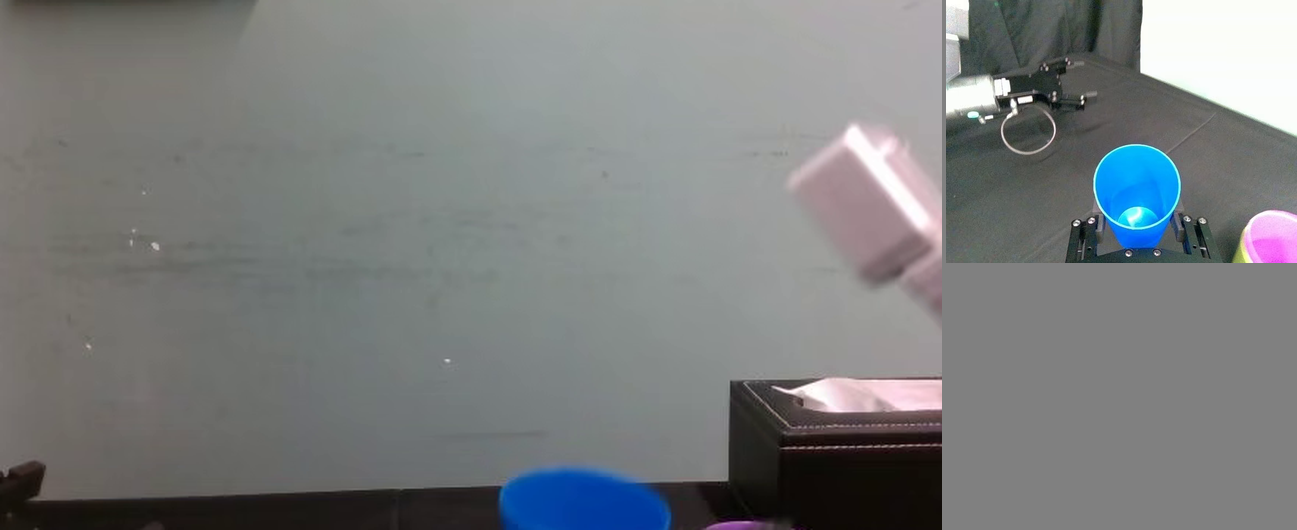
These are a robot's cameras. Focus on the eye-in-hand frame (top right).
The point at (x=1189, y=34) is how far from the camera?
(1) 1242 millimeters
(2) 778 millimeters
2

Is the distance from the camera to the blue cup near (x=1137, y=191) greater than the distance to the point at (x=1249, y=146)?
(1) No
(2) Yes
1

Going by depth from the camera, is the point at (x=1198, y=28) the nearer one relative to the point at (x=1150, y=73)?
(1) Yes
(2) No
1

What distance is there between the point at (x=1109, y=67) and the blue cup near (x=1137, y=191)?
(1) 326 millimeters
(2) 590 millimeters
2

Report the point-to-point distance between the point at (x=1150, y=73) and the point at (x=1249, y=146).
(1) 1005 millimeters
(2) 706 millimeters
2

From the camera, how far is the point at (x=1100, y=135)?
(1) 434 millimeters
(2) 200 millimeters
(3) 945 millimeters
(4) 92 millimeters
1

